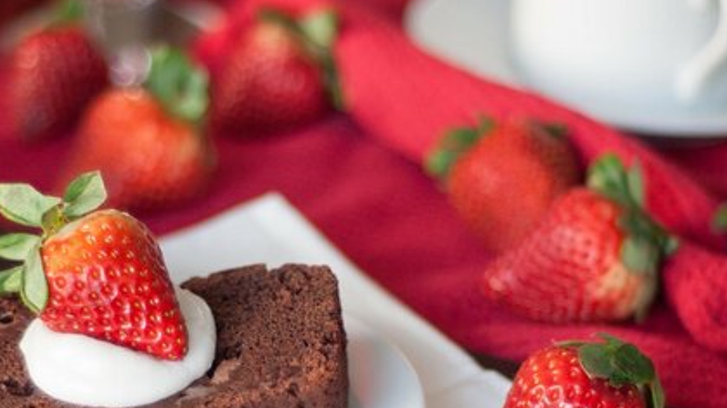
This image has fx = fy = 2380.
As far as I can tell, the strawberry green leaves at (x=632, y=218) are 66.6 cm from the camera.
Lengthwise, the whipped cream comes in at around 4.5 cm.
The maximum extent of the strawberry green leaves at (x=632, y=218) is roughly 4.1 cm.
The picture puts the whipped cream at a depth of 57.2 cm.
